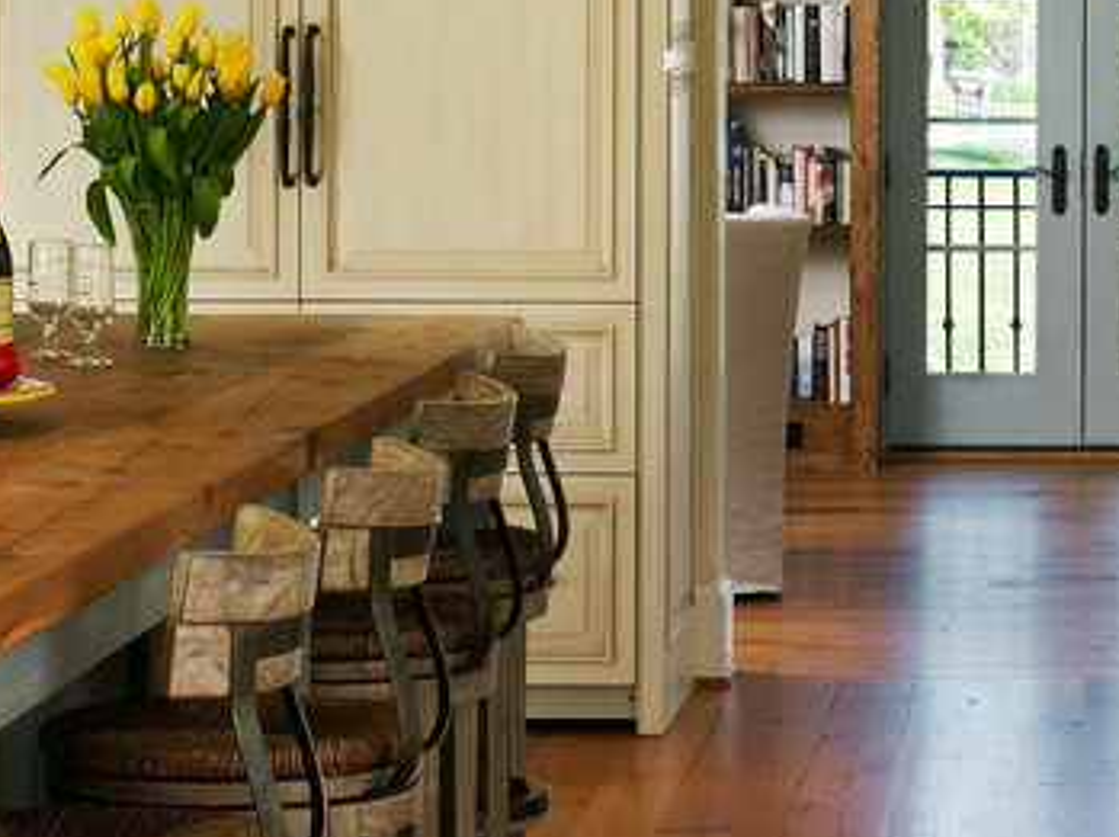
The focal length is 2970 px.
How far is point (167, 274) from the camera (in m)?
4.711
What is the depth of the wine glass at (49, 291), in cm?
460.5
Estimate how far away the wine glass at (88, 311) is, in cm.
453.5
